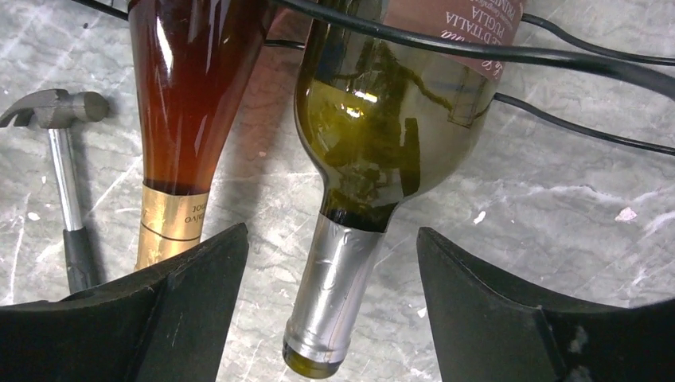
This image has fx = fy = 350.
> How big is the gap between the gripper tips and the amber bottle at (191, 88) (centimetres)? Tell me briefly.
My estimate: 8.3 centimetres.
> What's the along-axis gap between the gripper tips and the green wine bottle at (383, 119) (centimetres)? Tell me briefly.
Estimated 0.9 centimetres.
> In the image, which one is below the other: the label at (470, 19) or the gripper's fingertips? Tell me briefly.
The gripper's fingertips appear below the label at (470, 19) in the image.
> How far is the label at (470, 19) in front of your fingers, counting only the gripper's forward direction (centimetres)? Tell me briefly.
2.3 centimetres ahead.
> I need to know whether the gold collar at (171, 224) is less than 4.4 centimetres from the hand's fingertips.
no
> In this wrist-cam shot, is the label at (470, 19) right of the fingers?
yes
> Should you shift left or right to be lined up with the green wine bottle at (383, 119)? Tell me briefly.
I'd say right.
